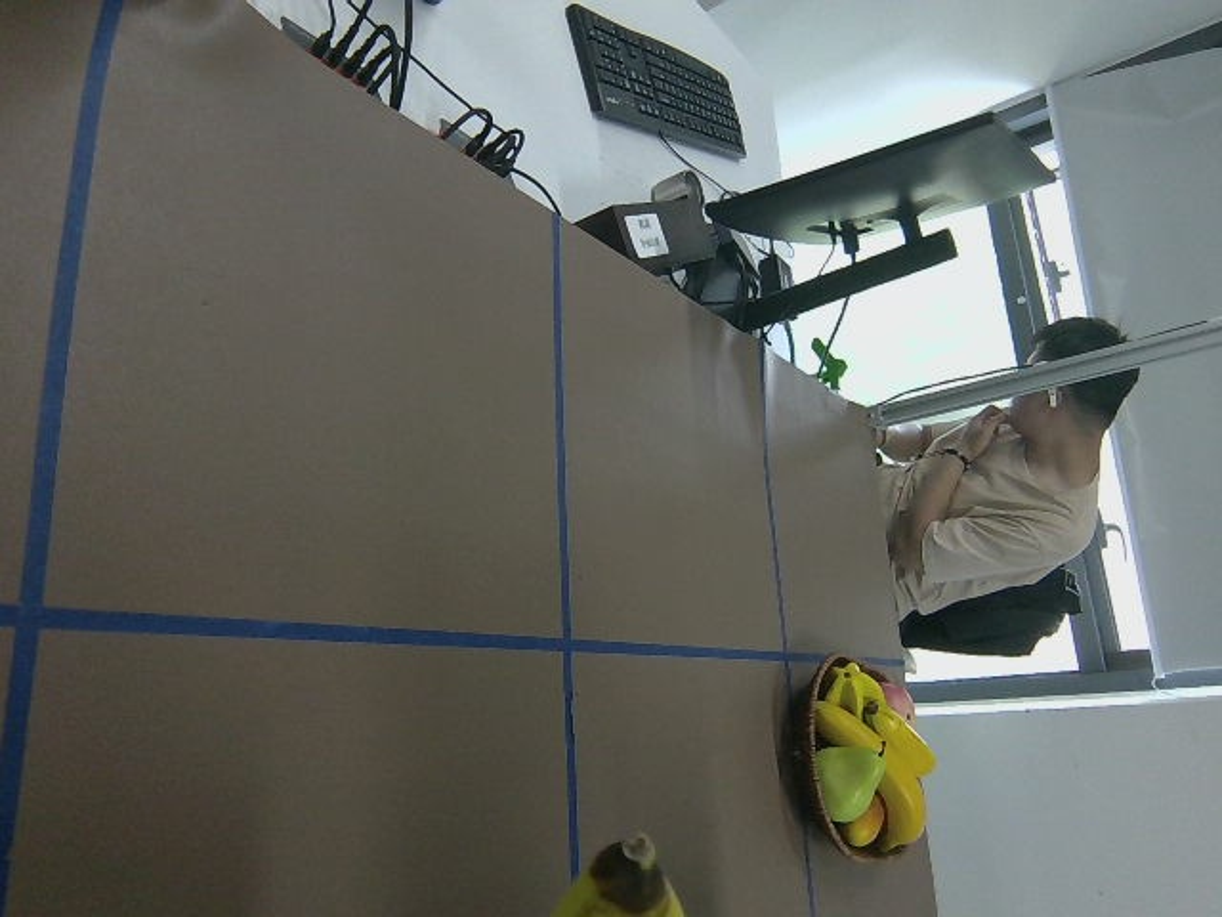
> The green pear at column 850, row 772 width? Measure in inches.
2.5 in.
